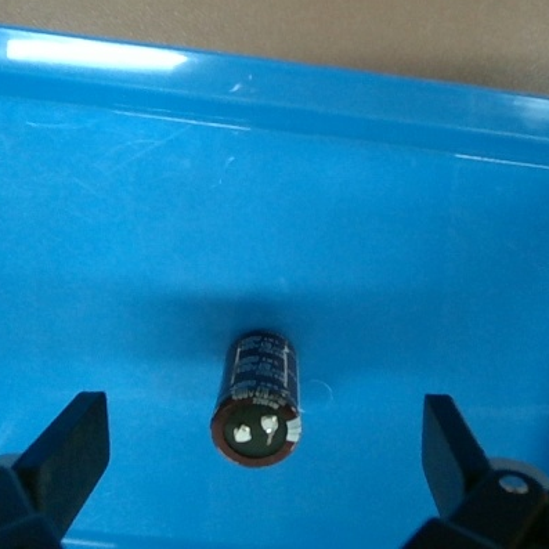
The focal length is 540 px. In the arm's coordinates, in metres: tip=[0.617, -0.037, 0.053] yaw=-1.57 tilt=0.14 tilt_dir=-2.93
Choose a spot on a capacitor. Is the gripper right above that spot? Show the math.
Capacitor: pixel (256, 421)
Where the gripper would land: (266, 404)
Error right in the image: about -0.004 m
Error up in the image: about -0.006 m
Image right, in the arm's axes = (cos(yaw), sin(yaw)) = (cos(-1.57), sin(-1.57)) = (0.001, -1.000)
Image up, in the arm's axes = (-sin(yaw), cos(yaw)) = (1.000, 0.001)
Move = error right * image right + error up * image up = -0.004 * (0.001, -1.000) + (-0.006) * (1.000, 0.001) = (-0.006, 0.004) m
Target = tip + move = (0.617, -0.037) + (-0.006, 0.004) = (0.611, -0.033) m
Distance to move = sqrt((-0.006)^2 + 0.004^2) = 0.007 m
Lined up (within 0.02 m)? 0.007 < 0.02, so yes
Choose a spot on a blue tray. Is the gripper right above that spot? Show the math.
Blue tray: pixel (80, 210)
Where the gripper would land: (266, 404)
Error right in the image: about -0.070 m
Error up in the image: about 0.057 m
Image right, in the arm's axes = (cos(yaw), sin(yaw)) = (cos(-1.57), sin(-1.57)) = (0.001, -1.000)
Image up, in the arm's axes = (-sin(yaw), cos(yaw)) = (1.000, 0.001)
Move = error right * image right + error up * image up = -0.070 * (0.001, -1.000) + 0.057 * (1.000, 0.001) = (0.057, 0.070) m
Target = tip + move = (0.617, -0.037) + (0.057, 0.070) = (0.674, 0.033) m
Distance to move = sqrt(0.057^2 + 0.070^2) = 0.090 m
Lined up (within 0.02 m)? 0.090 >= 0.02, so no
